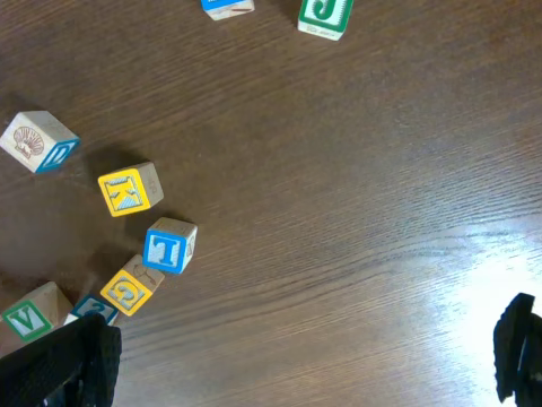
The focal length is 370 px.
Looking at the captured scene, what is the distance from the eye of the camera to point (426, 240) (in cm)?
29.6

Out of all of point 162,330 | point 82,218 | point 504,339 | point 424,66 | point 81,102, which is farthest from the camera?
point 162,330

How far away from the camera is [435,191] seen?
0.285m

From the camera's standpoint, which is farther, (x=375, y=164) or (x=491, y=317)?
(x=491, y=317)

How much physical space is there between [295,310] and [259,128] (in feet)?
0.520

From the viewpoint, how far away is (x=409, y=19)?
0.254m

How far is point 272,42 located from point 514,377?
0.805 ft

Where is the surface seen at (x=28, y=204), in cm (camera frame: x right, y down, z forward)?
(-19.7, 0.0, 30.7)

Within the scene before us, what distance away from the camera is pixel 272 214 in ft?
0.976

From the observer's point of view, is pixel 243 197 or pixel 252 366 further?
pixel 252 366

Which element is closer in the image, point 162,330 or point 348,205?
point 348,205

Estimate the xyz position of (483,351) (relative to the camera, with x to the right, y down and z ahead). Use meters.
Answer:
(0.193, 0.133, 0.321)

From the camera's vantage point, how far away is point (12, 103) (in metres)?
0.285

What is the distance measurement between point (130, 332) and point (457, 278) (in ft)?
0.957

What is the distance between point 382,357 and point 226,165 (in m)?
0.221

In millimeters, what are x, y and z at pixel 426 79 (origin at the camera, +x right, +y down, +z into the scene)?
(115, -91, 263)

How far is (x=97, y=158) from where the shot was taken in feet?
0.962

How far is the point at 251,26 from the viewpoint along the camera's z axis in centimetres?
26.1

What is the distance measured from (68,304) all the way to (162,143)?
168 millimetres

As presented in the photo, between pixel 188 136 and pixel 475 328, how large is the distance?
0.970ft

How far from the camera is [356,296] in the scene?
12.32 inches

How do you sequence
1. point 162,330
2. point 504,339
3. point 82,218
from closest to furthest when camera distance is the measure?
1. point 504,339
2. point 82,218
3. point 162,330

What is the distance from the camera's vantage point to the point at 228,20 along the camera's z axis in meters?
0.261
